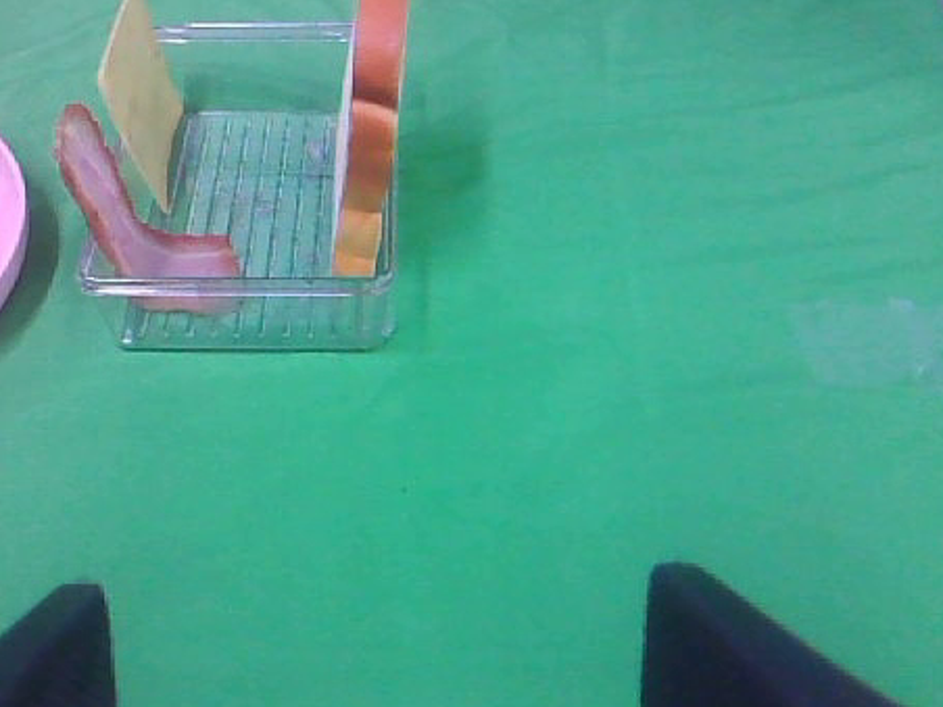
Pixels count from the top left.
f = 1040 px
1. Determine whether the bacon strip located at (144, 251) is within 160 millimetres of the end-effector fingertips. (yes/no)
No.
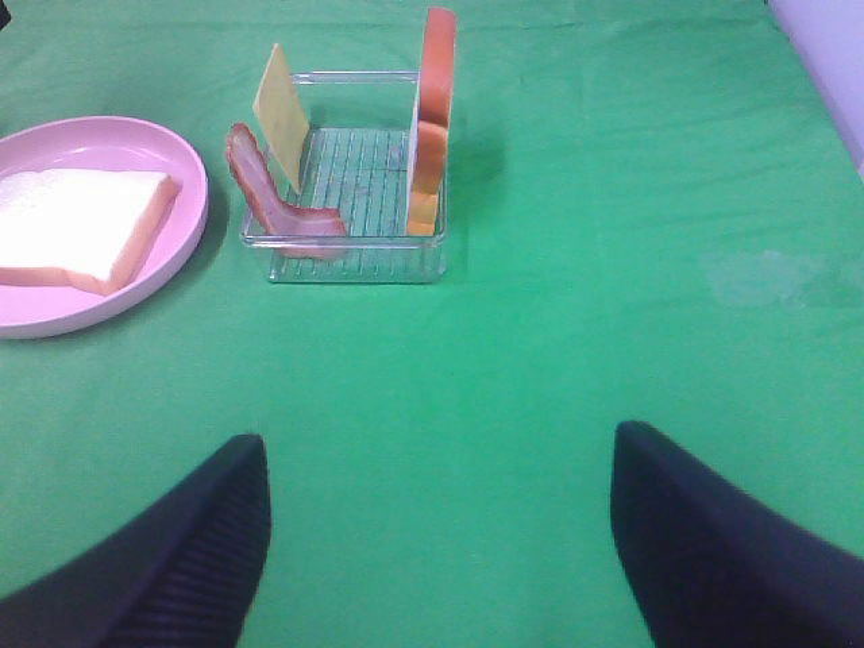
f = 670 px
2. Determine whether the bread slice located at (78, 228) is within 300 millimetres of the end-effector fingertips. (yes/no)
No.
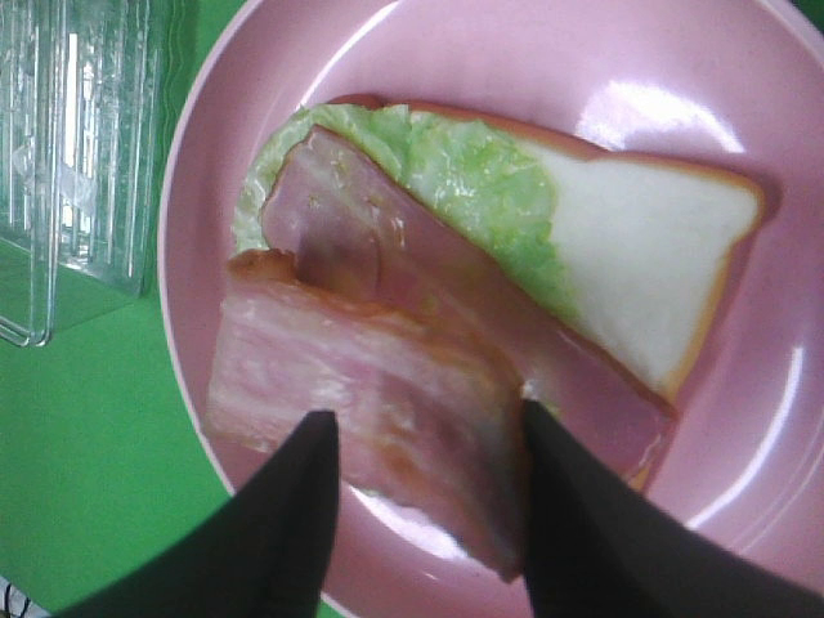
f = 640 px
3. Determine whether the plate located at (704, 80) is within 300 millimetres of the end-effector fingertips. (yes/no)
Yes.
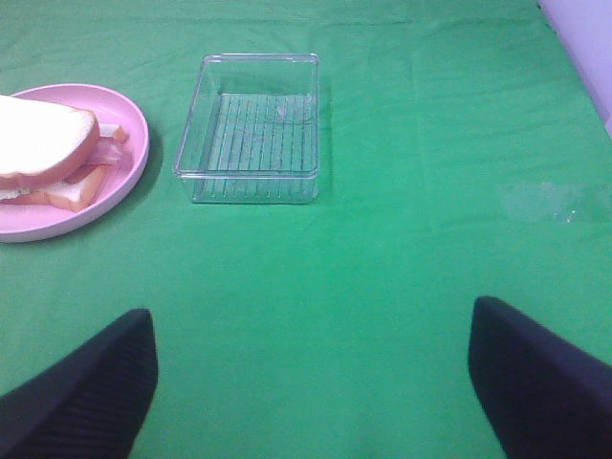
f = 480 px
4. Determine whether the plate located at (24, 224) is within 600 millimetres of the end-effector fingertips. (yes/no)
Yes.
